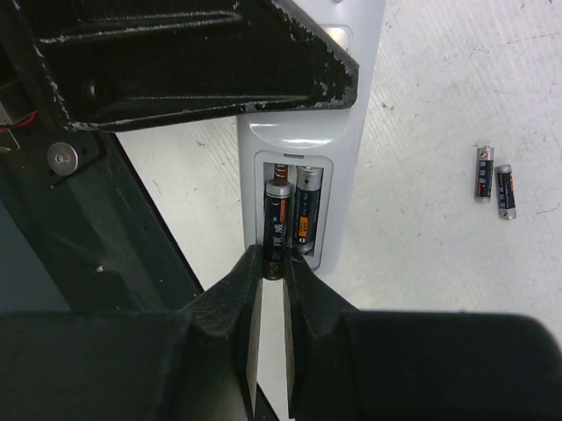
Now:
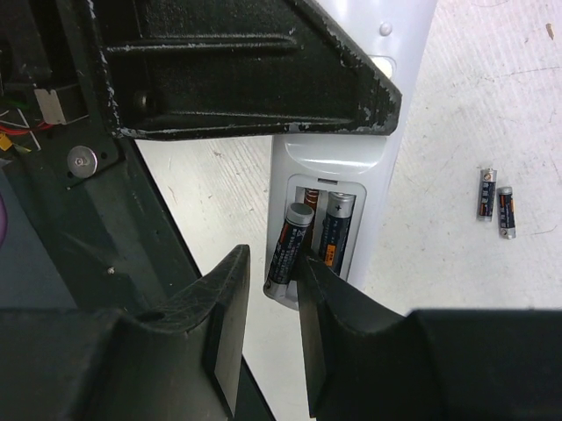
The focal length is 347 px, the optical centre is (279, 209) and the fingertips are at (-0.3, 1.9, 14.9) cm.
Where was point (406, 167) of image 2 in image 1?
[398, 149]
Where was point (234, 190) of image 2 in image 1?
[219, 181]
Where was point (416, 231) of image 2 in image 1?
[411, 216]
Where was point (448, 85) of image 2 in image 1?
[439, 59]
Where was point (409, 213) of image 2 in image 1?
[403, 197]
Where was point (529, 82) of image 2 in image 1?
[526, 52]
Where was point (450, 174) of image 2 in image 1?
[444, 154]
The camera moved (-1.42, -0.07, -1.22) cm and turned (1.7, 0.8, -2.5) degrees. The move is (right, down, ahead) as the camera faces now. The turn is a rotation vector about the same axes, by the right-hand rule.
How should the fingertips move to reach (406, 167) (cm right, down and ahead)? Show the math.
Same point in image 1: (398, 149)
Lens distortion: small
Without the rotation = (398, 149) rotated by (-1.7, -0.8, 2.5) degrees = (394, 165)
Disparity in x = 394 − 406 = -12 px
Pixels from centre = 394 − 279 = 115 px
Depth = (focal length × move right − pixels from centre × move ahead) / disparity = (347 × (-1.42) − 115 × (-1.22)) / (-12) = (-492.74 − (-140.3)) / (-12) = -352.44 / (-12) = 29.4 cm
Right of the camera = (x − centre x) × depth / focal length = (406 − 279) × 29.4 / 347 = 10.8 cm
Down from the camera = (y − centre y) × depth / focal length = (167 − 209) × 29.4 / 347 = -3.6 cm
From the fingertips = (right, down, depth) − fingertips = (10.8, -3.6, 29.4) − (-0.3, 1.9, 14.9) = (11.1, -5.5, 14.5) cm
Would closing now pinch that exact spot? no
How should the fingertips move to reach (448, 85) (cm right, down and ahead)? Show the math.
Same point in image 1: (439, 59)
Lens distortion: small
Without the rotation = (439, 59) rotated by (-1.7, -0.8, 2.5) degrees = (437, 79)
Disparity in x = 437 − 448 = -11 px
Pixels from centre = 437 − 279 = 158 px
Depth = (focal length × move right − pixels from centre × move ahead) / disparity = (347 × (-1.42) − 158 × (-1.22)) / (-11) = (-492.74 − (-192.76)) / (-11) = -299.98 / (-11) = 27.3 cm
Right of the camera ≈ 13.5 cm
Down from the camera ≈ -9.9 cm
From the fingertips = (right, down, depth) − fingertips = (13.5, -9.9, 27.3) − (-0.3, 1.9, 14.9) = (13.8, -11.8, 12.4) cm
Would closing now pinch that exact spot? no
